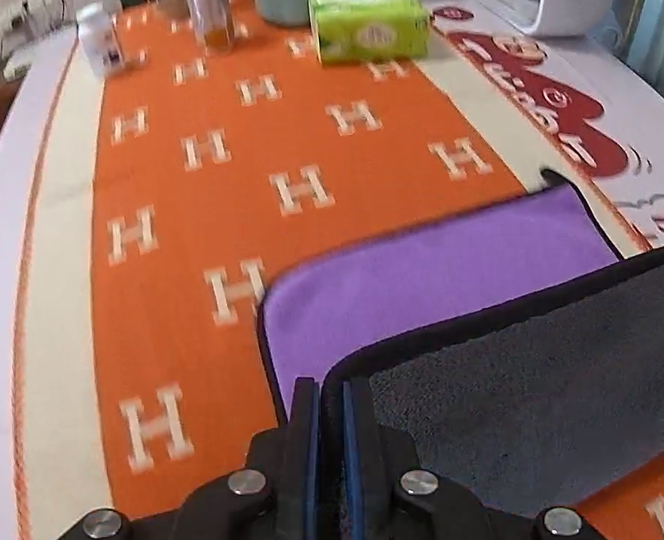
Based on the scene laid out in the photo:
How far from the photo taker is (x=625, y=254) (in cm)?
33.2

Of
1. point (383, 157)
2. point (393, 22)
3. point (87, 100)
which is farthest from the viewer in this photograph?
point (87, 100)

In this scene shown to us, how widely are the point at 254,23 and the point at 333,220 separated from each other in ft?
1.347

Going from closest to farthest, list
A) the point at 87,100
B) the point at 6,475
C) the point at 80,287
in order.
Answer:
1. the point at 6,475
2. the point at 80,287
3. the point at 87,100

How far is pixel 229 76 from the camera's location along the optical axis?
51.1 cm

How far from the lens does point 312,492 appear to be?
0.076m

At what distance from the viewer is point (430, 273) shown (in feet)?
1.069

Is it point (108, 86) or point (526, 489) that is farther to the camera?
point (108, 86)

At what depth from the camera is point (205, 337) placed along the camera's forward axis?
0.309 metres

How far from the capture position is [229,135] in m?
0.440

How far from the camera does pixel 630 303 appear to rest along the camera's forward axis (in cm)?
15.0

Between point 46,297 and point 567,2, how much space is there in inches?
27.76

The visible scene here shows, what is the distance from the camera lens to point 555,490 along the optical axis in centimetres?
16.4

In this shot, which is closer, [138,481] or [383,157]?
[138,481]

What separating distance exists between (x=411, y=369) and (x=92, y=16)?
599 millimetres

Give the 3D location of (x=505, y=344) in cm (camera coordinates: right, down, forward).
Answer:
(5.4, 2.3, 13.7)

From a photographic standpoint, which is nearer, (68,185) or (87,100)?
(68,185)

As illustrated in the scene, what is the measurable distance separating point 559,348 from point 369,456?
0.295ft

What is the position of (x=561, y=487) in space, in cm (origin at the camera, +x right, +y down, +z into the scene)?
(9.9, 9.2, 16.4)

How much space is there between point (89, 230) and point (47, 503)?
0.786ft

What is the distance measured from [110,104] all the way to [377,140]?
0.336 m

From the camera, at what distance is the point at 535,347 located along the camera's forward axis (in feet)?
0.457

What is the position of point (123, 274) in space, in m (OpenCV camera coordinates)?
(-0.166, 0.003, 0.345)
